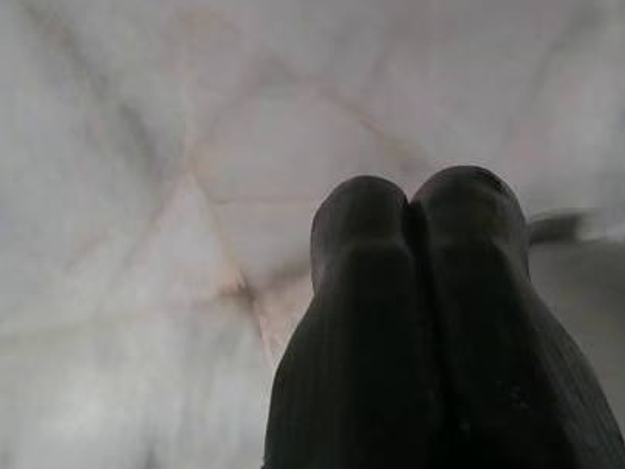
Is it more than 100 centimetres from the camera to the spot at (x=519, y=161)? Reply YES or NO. NO.
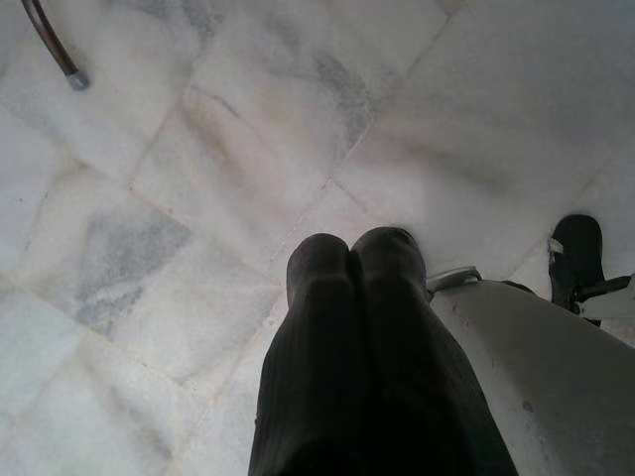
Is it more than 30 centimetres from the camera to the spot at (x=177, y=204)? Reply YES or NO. YES.
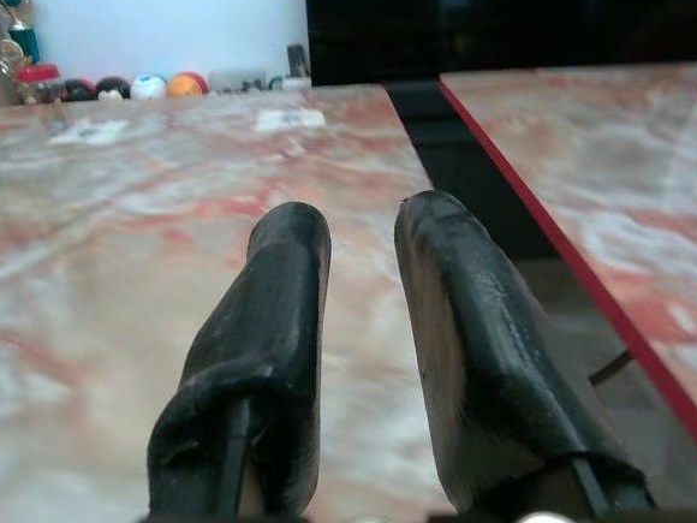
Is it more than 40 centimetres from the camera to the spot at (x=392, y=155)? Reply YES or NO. YES.
